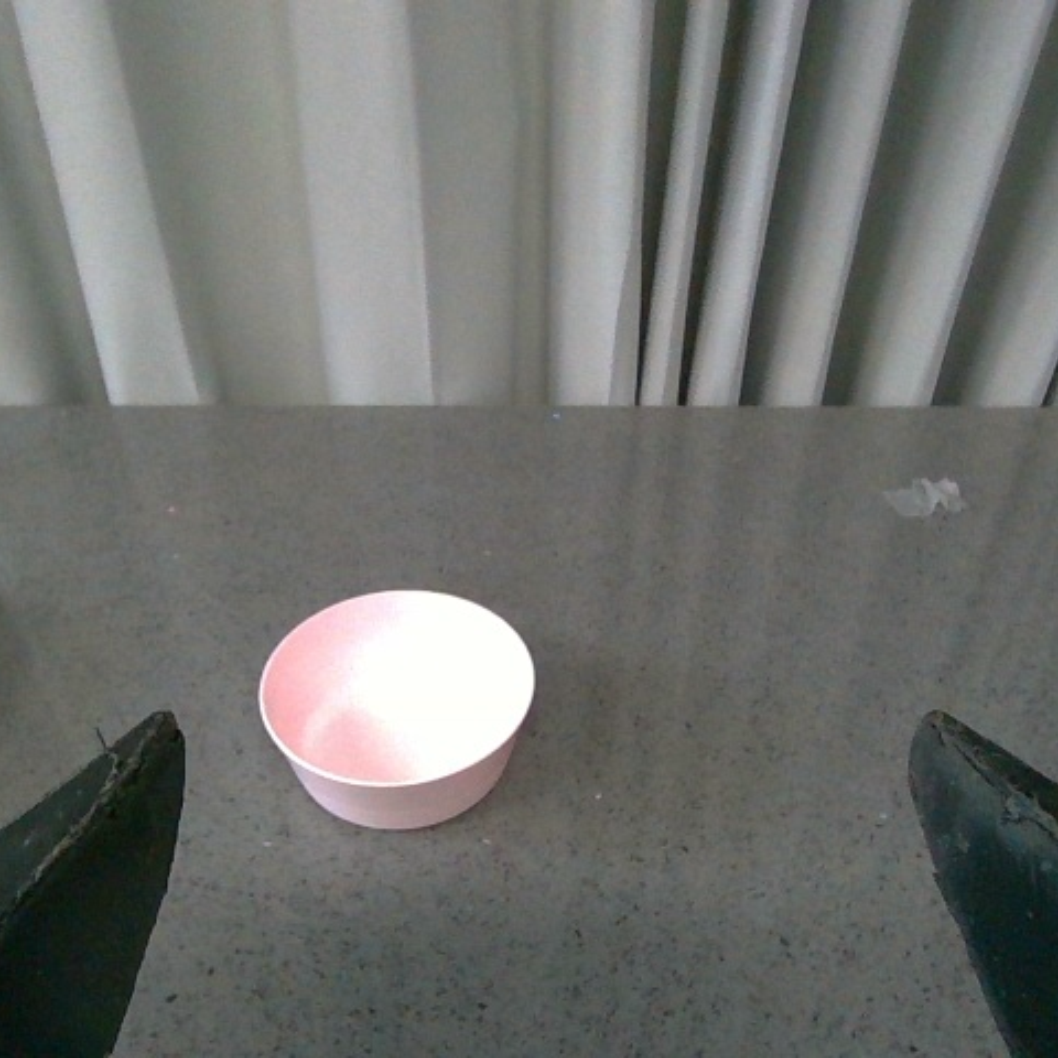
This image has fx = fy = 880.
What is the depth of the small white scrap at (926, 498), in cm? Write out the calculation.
Physical span ≈ 5.2 cm
Opposite edges: (884, 498), (962, 498)
Apparent span = 962 − 884 = 78 px
Depth = focal length × physical span ÷ apparent span = 880 × 5.2 ÷ 78 = 58.7 cm
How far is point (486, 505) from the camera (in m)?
0.590
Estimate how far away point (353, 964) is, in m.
0.322
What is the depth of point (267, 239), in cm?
66.7
